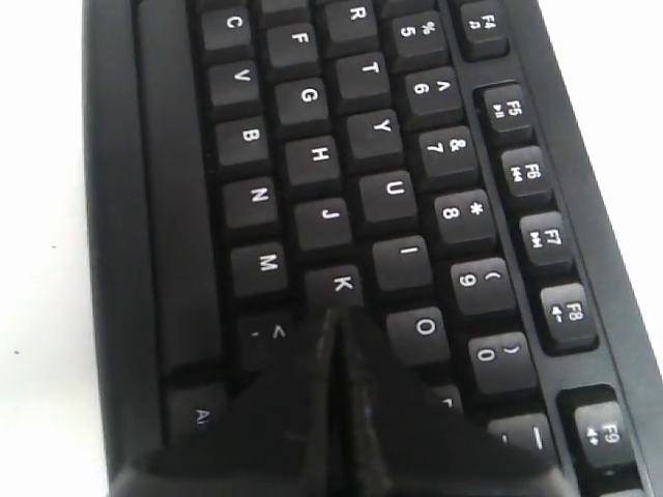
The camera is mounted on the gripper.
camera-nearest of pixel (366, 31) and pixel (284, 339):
Pixel (284, 339).
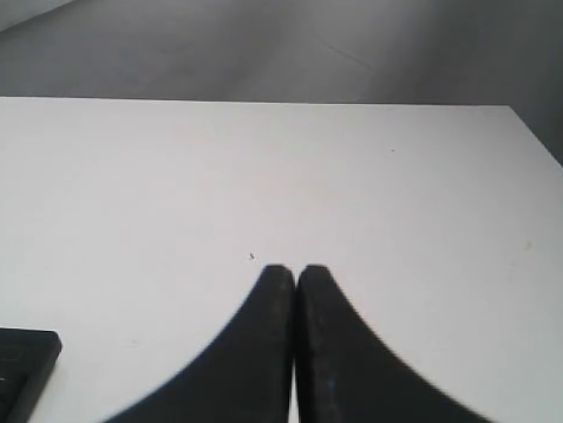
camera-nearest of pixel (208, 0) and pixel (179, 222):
Pixel (179, 222).
